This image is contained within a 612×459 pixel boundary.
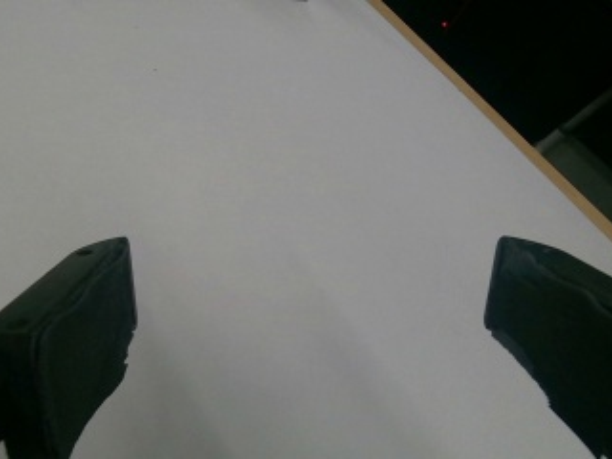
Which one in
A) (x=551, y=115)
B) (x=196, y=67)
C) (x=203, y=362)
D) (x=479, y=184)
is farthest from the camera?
(x=551, y=115)

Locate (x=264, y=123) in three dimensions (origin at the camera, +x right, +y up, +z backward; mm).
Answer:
(-25, 63, -246)

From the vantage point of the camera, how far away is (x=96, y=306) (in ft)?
0.233

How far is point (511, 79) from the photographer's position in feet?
5.032

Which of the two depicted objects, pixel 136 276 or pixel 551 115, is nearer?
pixel 136 276

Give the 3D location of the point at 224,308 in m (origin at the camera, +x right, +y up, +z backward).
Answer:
(-0.033, -0.032, -0.164)

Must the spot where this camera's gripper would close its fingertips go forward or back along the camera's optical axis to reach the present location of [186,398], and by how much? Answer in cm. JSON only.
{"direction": "forward", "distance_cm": 2.5}

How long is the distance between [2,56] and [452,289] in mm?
256

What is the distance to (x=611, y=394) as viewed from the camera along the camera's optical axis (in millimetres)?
68

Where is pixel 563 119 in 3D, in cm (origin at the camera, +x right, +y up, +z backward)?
(84.8, 36.4, -144.0)

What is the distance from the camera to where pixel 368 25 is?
41.6 cm

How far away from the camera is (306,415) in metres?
0.154

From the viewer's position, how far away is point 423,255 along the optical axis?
24.3 centimetres

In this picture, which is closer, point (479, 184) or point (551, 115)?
point (479, 184)

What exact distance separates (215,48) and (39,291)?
242mm

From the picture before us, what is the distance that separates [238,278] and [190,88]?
12.2 cm

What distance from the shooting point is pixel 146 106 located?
0.208m

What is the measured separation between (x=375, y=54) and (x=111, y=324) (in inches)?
14.47

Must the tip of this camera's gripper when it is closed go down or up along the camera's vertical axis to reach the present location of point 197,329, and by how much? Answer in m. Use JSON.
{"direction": "down", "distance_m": 0.031}

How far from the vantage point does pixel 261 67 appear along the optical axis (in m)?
0.281

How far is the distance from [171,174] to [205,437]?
4.46 inches

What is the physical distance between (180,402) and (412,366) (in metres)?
0.106

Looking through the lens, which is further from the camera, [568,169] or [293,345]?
[568,169]

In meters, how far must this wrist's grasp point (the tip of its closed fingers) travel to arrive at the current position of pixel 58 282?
0.061

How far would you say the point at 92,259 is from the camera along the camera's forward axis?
77 mm

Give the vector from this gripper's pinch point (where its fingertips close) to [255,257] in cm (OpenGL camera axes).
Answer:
(-2.3, -0.6, -7.3)

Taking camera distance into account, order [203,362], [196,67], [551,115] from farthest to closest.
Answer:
1. [551,115]
2. [196,67]
3. [203,362]
